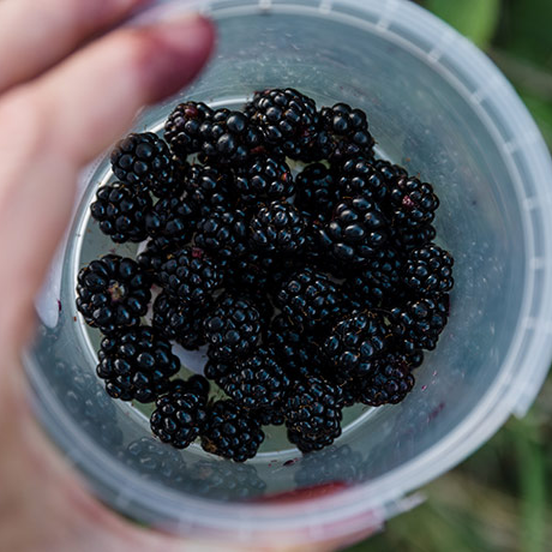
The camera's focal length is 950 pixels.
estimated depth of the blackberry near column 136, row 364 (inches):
9
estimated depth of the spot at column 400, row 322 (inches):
9
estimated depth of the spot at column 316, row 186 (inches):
10
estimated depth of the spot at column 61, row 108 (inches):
7
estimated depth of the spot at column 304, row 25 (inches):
9
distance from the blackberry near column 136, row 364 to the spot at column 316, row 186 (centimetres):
7
